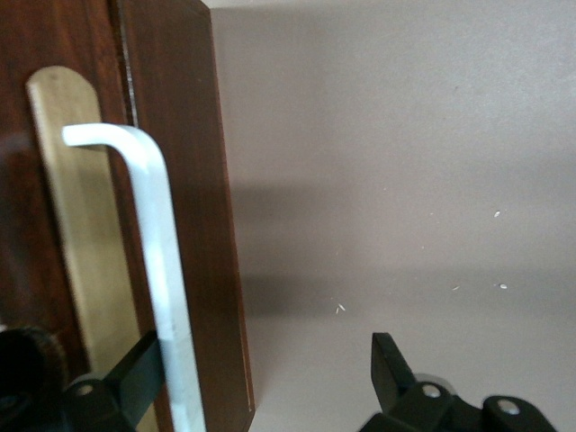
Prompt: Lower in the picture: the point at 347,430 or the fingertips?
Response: the point at 347,430

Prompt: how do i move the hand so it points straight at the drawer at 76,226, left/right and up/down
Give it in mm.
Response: left 69 mm, up 63 mm

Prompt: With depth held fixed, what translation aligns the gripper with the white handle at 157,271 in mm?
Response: left 38 mm, up 47 mm

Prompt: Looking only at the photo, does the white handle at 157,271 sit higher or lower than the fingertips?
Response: higher

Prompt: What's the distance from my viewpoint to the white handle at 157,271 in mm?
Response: approximately 127 mm

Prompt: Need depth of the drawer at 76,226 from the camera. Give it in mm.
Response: approximately 128 mm

